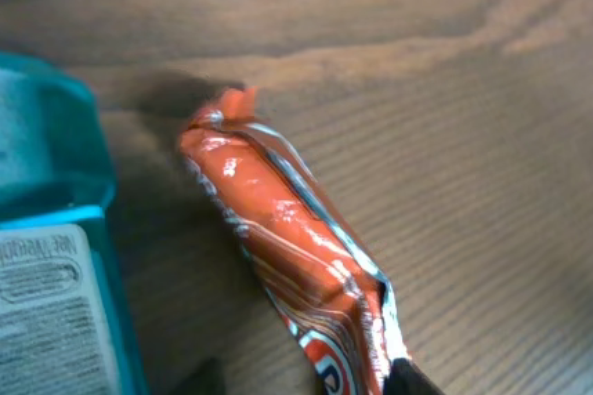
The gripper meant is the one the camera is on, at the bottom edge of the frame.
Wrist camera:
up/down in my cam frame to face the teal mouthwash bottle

Up

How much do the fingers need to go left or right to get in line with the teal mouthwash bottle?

49 mm left

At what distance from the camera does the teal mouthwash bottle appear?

75 mm

